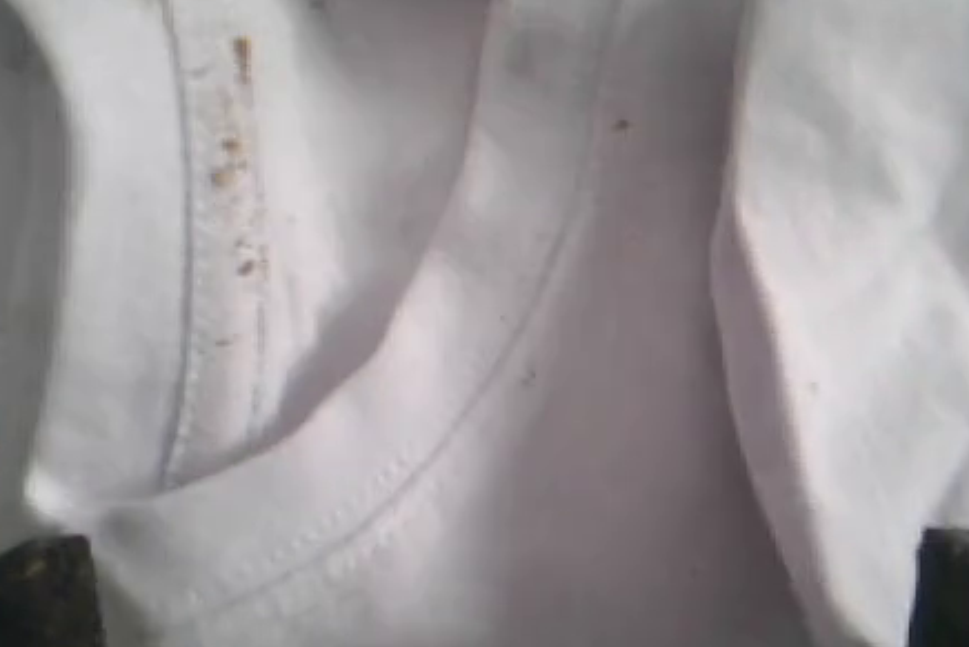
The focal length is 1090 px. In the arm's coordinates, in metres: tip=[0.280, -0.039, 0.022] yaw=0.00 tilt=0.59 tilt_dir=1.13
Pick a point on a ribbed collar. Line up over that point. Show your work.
Ribbed collar: pixel (347, 505)
Where the gripper would land: (502, 608)
Offset right in the image: about -0.018 m
Offset up in the image: about 0.012 m
Image right, in the arm's axes = (cos(yaw), sin(yaw)) = (cos(0.00), sin(0.00)) = (1.000, 0.000)
Image up, in the arm's axes = (-sin(yaw), cos(yaw)) = (0.000, 1.000)
Move = offset right * image right + offset up * image up = -0.018 * (1.000, 0.000) + 0.012 * (0.000, 1.000) = (-0.018, 0.012) m
Goal = tip + move = (0.280, -0.039) + (-0.018, 0.012) = (0.262, -0.027) m
Distance to move = sqrt((-0.018)^2 + 0.012^2) = 0.022 m
Lined up to begin with (within 0.02 m)? 0.022 >= 0.02, so no
